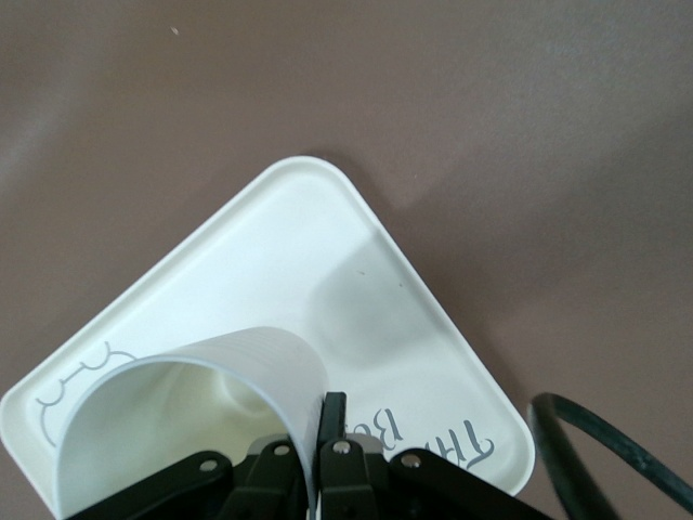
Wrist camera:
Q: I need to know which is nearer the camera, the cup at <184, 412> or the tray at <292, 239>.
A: cup
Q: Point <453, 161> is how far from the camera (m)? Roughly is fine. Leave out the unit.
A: 0.22
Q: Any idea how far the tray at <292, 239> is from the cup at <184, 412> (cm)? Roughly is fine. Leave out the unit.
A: 11
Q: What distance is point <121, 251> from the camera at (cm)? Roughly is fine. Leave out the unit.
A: 27
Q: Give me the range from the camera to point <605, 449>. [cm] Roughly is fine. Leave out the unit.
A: 22
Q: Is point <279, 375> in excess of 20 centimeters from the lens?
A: No.
